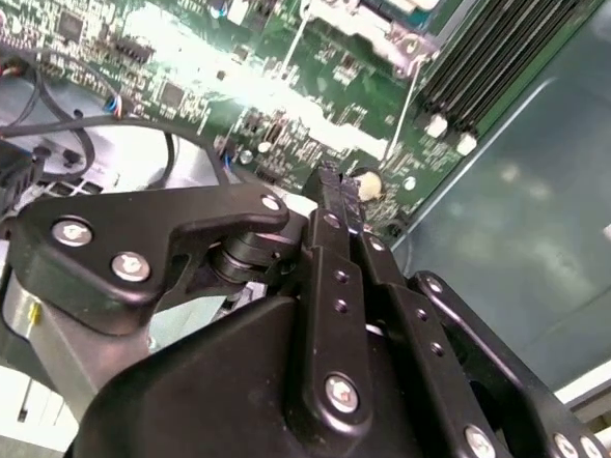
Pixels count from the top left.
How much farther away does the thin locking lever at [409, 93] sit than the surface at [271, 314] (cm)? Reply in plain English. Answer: About 13.7 cm further away.
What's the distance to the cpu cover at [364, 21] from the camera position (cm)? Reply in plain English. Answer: I'd say 19.6 cm.
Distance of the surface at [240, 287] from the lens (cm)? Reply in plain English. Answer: 11.0 cm or so.
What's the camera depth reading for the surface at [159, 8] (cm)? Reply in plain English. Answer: Roughly 19.9 cm from the viewpoint.
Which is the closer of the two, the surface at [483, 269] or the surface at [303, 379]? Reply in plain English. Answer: the surface at [303, 379]
